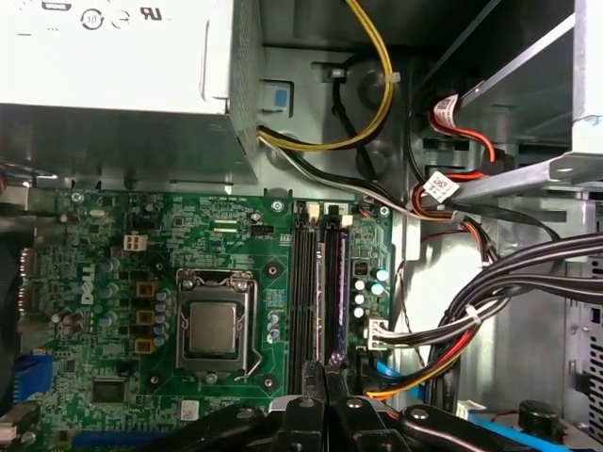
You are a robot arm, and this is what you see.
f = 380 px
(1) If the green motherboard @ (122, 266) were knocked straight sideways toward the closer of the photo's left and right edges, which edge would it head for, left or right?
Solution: left
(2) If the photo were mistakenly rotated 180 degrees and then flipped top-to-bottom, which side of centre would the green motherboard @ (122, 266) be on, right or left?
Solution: right
